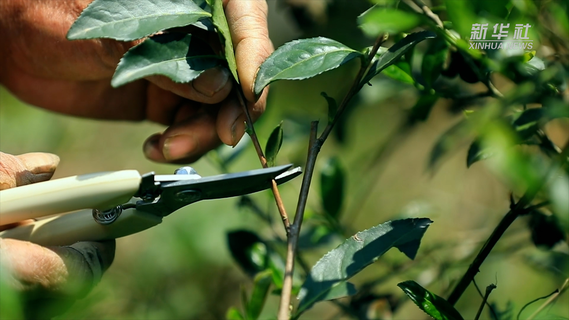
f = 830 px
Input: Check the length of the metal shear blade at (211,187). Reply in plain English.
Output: 65 mm.
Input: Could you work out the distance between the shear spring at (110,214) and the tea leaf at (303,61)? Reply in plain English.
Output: Estimated: 104 mm.
